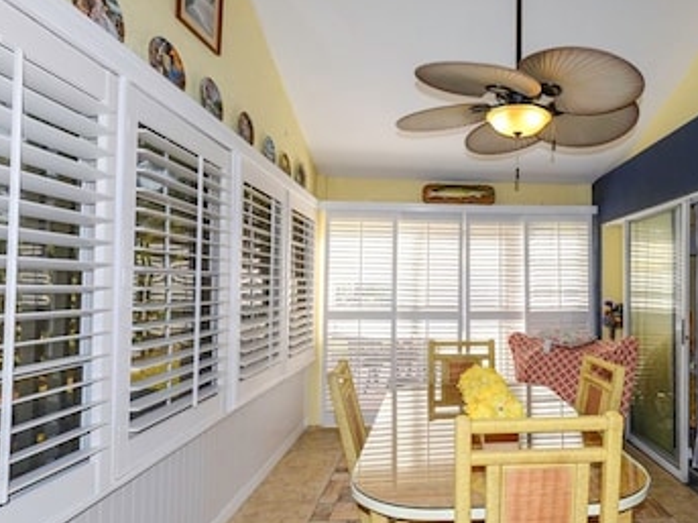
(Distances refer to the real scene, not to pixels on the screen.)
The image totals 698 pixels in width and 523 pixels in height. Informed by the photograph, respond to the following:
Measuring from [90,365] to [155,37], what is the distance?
140 cm

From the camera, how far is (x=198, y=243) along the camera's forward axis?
8.14ft

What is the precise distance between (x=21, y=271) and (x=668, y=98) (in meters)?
4.02

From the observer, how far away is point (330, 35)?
3588mm

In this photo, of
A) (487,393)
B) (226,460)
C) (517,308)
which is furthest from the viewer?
(517,308)

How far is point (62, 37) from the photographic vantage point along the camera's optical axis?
1.80 m

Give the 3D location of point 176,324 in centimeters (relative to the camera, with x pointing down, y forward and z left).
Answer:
(29, 235, 70)

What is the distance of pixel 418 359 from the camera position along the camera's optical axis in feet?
15.9

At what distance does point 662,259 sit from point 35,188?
12.2ft

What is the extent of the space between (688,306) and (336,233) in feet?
10.7

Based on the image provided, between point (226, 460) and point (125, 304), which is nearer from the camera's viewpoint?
point (125, 304)

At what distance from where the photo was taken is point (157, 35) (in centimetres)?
246

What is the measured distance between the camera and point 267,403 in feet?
12.1

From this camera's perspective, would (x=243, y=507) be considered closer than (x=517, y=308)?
Yes

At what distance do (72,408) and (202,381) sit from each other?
90 centimetres

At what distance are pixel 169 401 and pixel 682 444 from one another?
3.24 metres

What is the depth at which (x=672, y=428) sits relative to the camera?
3.16m

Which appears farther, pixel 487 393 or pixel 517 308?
pixel 517 308

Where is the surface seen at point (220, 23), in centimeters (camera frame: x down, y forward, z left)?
(-124, 300, 61)

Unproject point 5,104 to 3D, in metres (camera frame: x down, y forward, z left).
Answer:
(-0.40, 1.65, 0.89)

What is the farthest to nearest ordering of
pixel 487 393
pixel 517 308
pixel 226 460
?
1. pixel 517 308
2. pixel 226 460
3. pixel 487 393

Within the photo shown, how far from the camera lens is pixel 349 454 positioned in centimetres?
177

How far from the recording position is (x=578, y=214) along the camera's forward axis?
477cm
